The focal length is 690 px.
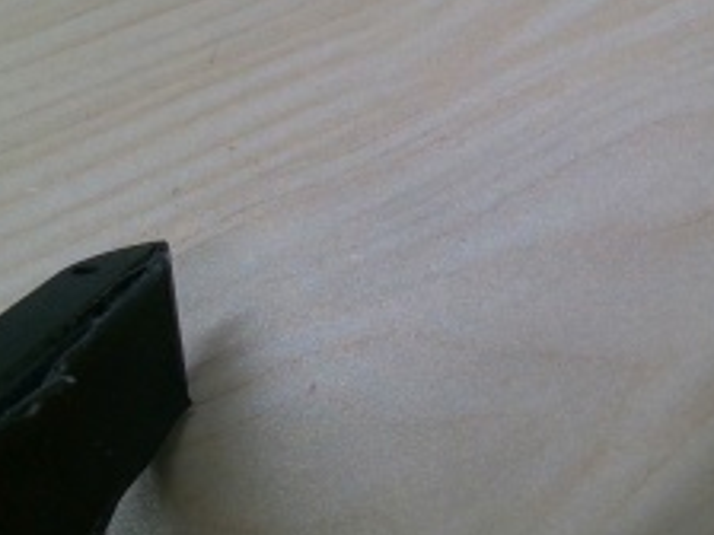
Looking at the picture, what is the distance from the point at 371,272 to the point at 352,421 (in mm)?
23

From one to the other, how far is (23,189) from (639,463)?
0.106 metres

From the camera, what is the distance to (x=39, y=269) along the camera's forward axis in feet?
0.382

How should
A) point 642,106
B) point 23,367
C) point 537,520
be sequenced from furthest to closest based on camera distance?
point 642,106 > point 537,520 > point 23,367

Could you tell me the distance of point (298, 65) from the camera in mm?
126

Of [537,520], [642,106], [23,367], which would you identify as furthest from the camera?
[642,106]

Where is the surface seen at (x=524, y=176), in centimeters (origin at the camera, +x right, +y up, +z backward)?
(2.8, 1.5, -11.1)

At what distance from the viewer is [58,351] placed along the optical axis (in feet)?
0.236

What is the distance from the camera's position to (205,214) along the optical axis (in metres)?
0.116

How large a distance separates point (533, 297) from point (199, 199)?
0.056 m

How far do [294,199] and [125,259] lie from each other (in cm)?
3.6

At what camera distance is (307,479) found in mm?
96

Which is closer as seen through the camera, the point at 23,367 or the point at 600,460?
the point at 23,367

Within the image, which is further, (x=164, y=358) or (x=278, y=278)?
(x=278, y=278)

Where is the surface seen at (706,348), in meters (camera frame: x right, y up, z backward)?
(0.051, -0.012, -0.095)

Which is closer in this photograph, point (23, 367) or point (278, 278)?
point (23, 367)

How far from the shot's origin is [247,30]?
13.1 cm

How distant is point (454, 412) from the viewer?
9.7 cm

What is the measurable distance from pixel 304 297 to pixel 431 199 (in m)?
0.026

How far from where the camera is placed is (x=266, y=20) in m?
0.131

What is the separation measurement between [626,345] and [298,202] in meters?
0.056

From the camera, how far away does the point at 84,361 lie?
0.073 meters

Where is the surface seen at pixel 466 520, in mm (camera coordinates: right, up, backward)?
(15, -33, -91)
